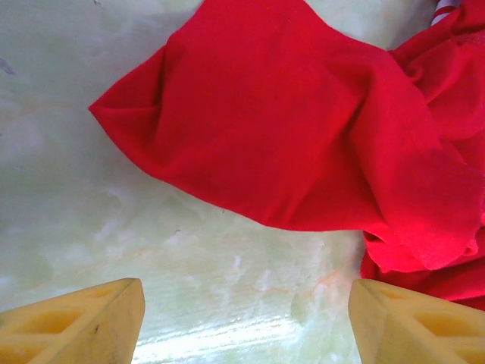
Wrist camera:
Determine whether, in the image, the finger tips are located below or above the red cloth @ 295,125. In the image, the finger tips are below the red cloth @ 295,125.
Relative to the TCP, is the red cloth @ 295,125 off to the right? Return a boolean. True
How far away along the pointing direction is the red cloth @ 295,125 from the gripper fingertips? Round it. The red cloth @ 295,125: 3 in.
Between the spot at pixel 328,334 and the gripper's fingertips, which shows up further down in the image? In the image, the spot at pixel 328,334 appears further down.
